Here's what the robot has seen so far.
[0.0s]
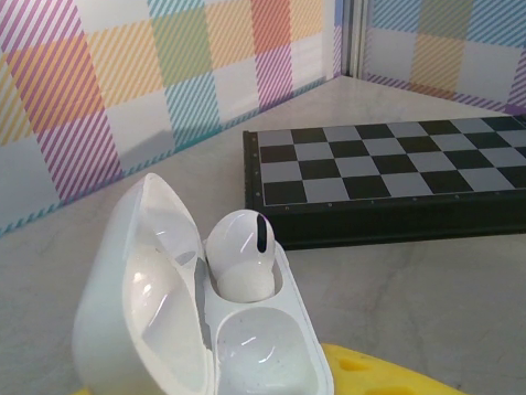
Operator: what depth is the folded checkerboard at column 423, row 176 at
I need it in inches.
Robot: Roughly 17.1 inches.
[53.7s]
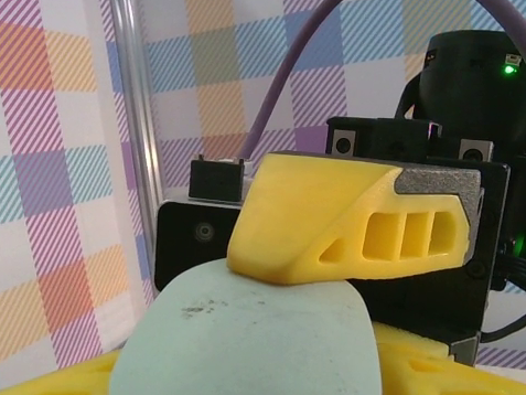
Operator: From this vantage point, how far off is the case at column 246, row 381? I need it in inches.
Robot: Roughly 2.3 inches.
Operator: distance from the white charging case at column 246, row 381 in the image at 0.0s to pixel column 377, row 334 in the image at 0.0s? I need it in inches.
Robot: Roughly 11.1 inches.
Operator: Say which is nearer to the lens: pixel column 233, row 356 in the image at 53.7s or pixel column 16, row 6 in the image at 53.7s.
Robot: Pixel column 233, row 356 in the image at 53.7s.
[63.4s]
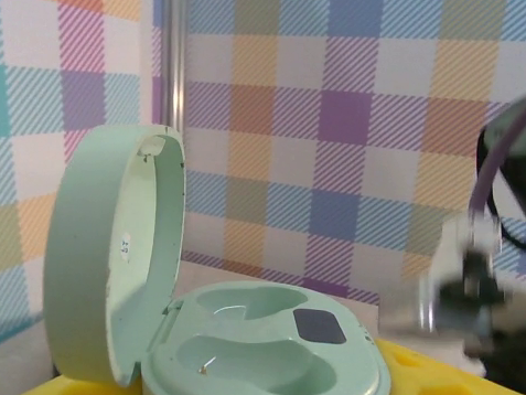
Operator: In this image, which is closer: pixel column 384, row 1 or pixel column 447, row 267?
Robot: Pixel column 447, row 267.
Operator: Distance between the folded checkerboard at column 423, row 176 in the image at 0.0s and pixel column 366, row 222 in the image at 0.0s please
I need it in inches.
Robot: Roughly 3.2 inches.
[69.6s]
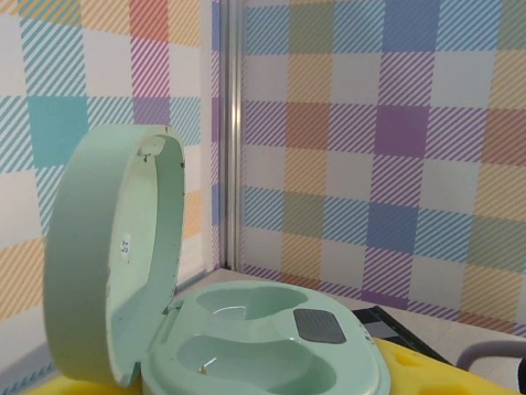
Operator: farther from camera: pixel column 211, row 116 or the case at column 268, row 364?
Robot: Pixel column 211, row 116.
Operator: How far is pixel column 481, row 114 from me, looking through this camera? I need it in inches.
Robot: Roughly 27.5 inches.
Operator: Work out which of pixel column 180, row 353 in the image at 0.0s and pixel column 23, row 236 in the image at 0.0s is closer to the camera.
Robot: Pixel column 180, row 353 in the image at 0.0s.
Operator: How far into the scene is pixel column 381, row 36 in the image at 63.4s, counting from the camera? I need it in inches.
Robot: Roughly 27.7 inches.
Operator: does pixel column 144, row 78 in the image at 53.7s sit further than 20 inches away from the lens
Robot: Yes.
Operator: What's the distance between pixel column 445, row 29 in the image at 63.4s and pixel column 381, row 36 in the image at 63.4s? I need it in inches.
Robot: Roughly 3.8 inches.
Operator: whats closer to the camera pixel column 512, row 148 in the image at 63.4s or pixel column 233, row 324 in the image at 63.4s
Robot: Pixel column 233, row 324 in the image at 63.4s.
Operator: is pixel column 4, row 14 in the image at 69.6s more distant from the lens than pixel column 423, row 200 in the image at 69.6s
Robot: No.
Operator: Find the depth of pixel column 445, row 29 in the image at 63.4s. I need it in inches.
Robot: Roughly 26.3 inches.
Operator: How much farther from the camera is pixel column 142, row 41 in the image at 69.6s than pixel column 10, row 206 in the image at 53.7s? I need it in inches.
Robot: 3.5 inches.
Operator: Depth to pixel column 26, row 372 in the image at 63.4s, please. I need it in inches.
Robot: Roughly 19.5 inches.
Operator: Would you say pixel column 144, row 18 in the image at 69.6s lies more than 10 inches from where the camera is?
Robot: Yes.
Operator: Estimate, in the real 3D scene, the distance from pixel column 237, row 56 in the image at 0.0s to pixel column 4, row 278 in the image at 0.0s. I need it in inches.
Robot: Roughly 17.3 inches.
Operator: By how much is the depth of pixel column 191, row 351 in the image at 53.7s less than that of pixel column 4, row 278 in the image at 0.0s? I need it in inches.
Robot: 13.2 inches.
